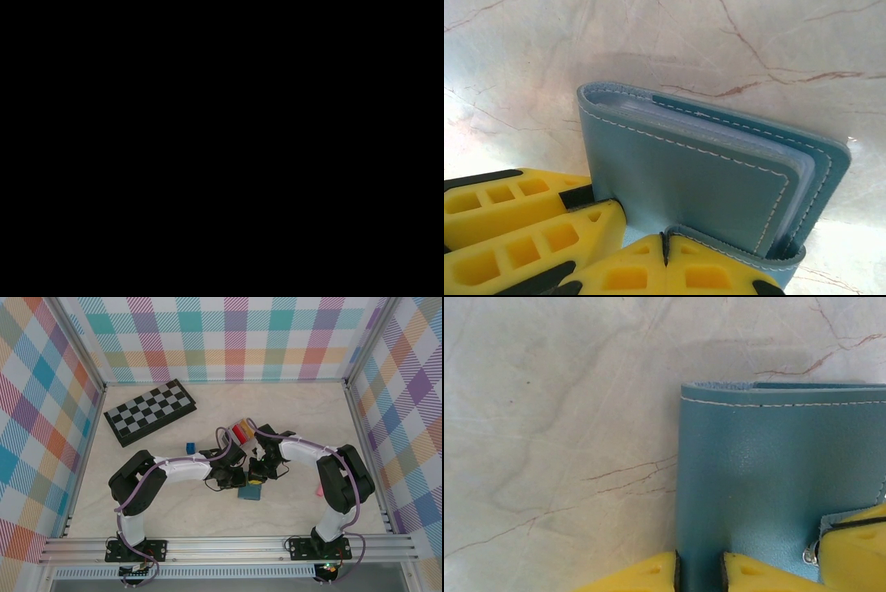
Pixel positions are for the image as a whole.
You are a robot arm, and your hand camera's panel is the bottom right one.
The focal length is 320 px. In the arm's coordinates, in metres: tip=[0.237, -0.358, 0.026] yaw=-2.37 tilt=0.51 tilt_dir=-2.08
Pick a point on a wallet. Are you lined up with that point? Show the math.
Wallet: pixel (785, 473)
Where the gripper would land: (701, 570)
Offset right in the image ~ 0.020 m
Offset up in the image ~ 0.031 m
Image right, in the arm's axes = (cos(yaw), sin(yaw)) = (cos(-2.37), sin(-2.37)) = (-0.717, -0.697)
Image up, in the arm's axes = (-sin(yaw), cos(yaw)) = (0.697, -0.717)
Move = offset right * image right + offset up * image up = 0.020 * (-0.717, -0.697) + 0.031 * (0.697, -0.717) = (0.007, -0.036) m
Goal = tip + move = (0.237, -0.358) + (0.007, -0.036) = (0.244, -0.394) m
Distance to move = sqrt(0.007**2 + (-0.036)**2) = 0.037 m
Lined up (within 0.02 m)? 0.037 >= 0.02, so no
